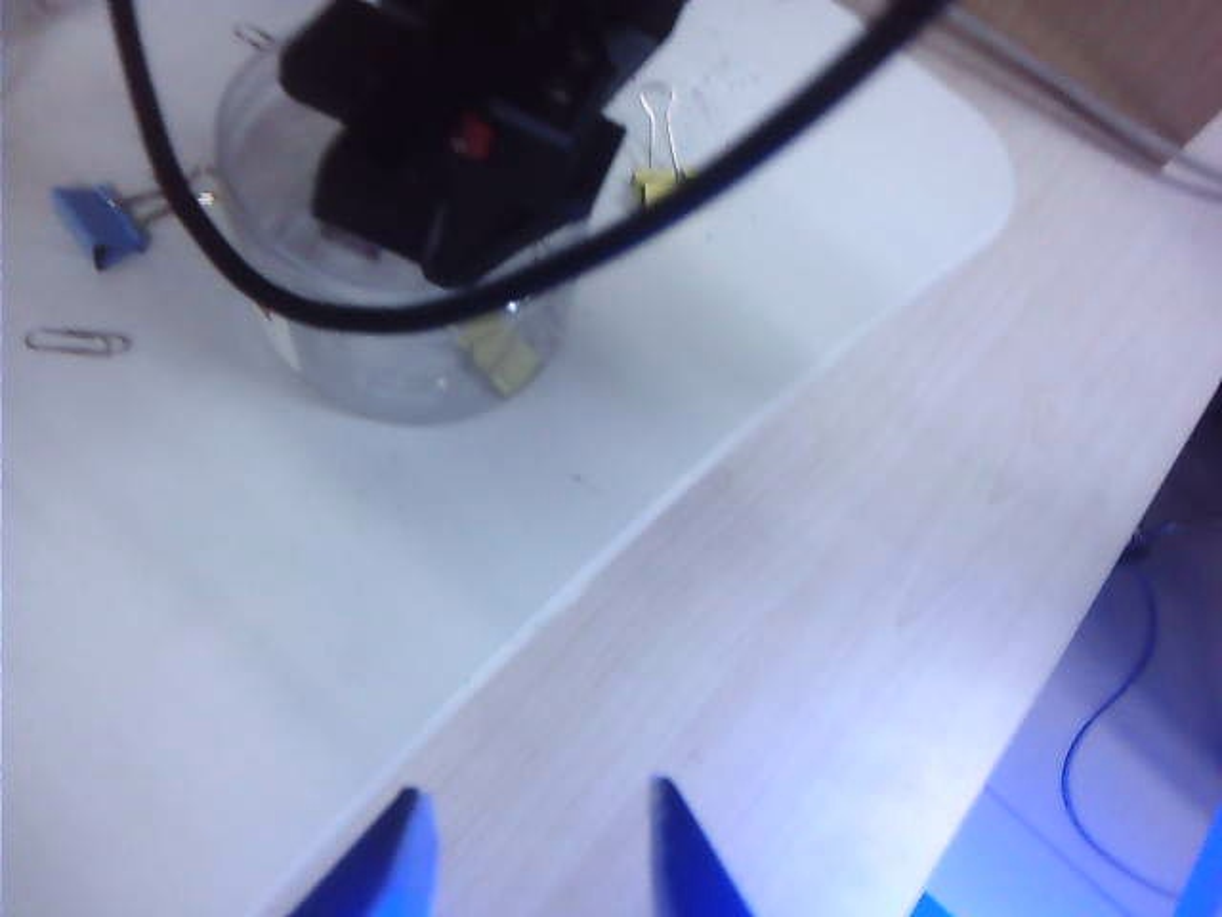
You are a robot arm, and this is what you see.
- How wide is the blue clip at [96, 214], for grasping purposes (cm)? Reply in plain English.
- The blue clip at [96, 214] is approximately 1.9 centimeters in width.
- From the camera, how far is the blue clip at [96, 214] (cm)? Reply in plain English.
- Along the camera's viewing axis, the blue clip at [96, 214] is 26.6 centimeters out.
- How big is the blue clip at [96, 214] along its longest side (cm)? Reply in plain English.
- The estimated length of the blue clip at [96, 214] is 2.7 centimeters.
